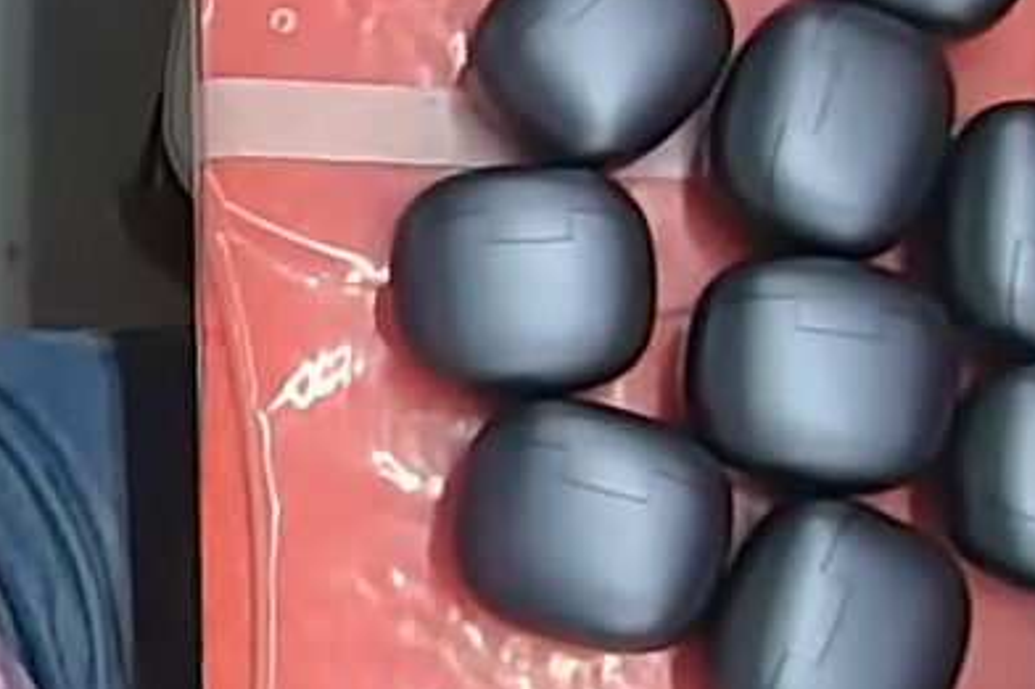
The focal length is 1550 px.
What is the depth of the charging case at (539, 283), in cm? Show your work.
Edge pixels: (388, 283), (657, 283)
Physical span: about 6.0 cm
Span in the image = 657 - 388 = 269 px
Depth = focal length * physical span / span in the image = 1550 * 6.0 / 269 = 34.6 cm
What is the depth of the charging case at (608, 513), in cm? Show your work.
Edge pixels: (446, 527), (734, 527)
Physical span: about 6.2 cm
Span in the image = 734 - 446 = 288 px
Depth = focal length * physical span / span in the image = 1550 * 6.2 / 288 = 33.4 cm
